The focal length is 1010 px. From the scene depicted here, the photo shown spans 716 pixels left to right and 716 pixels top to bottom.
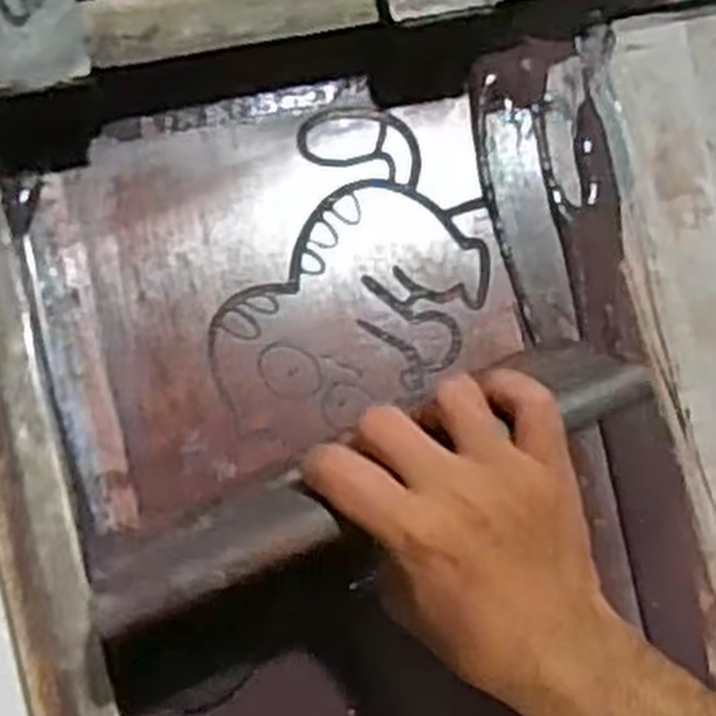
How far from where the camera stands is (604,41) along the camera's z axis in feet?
1.88

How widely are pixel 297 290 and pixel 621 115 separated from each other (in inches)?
7.71

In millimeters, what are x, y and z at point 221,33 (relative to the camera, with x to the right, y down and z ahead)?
(-65, -150, 515)

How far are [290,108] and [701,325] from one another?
243 mm

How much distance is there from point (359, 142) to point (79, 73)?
0.14 m

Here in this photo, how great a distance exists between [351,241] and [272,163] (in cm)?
5.7

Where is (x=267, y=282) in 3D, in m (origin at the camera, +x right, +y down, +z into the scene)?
(-0.046, -0.036, 0.528)

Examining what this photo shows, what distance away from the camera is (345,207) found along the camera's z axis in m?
0.54

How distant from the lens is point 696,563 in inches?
20.38

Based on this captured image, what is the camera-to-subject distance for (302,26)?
1.709 ft

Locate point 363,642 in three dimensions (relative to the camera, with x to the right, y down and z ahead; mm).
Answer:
(3, 145, 500)

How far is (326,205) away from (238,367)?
96mm

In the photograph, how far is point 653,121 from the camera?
565 mm

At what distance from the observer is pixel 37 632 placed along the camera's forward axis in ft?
1.47

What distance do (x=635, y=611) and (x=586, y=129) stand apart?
0.25 m

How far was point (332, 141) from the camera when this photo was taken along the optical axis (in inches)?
21.64

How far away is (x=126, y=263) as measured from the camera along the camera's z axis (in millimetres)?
524

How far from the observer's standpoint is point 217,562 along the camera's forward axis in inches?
15.48
